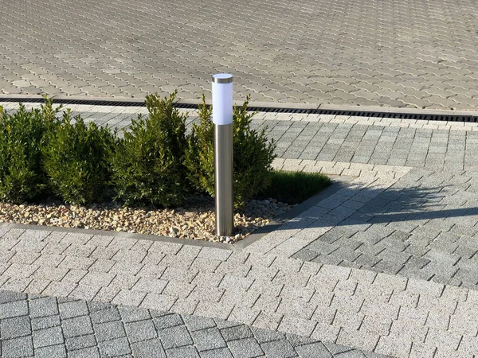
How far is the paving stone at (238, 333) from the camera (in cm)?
419.1
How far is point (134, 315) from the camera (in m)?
4.396
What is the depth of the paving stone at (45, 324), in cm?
432.8
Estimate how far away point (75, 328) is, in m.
4.277
